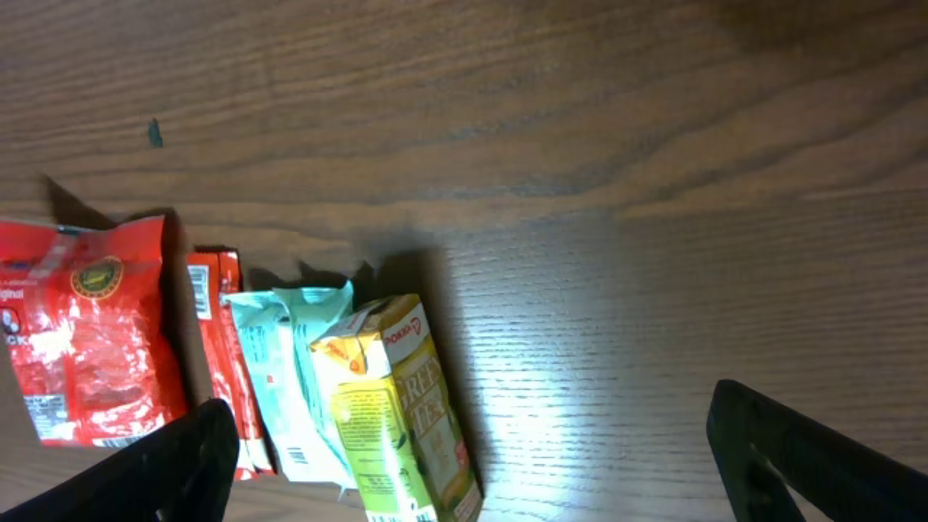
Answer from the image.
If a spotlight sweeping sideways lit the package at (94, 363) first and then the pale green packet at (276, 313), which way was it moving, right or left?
right

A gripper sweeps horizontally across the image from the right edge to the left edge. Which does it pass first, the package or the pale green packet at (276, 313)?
the pale green packet

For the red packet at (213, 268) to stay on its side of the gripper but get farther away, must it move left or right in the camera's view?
left

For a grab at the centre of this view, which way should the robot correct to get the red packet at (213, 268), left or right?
left

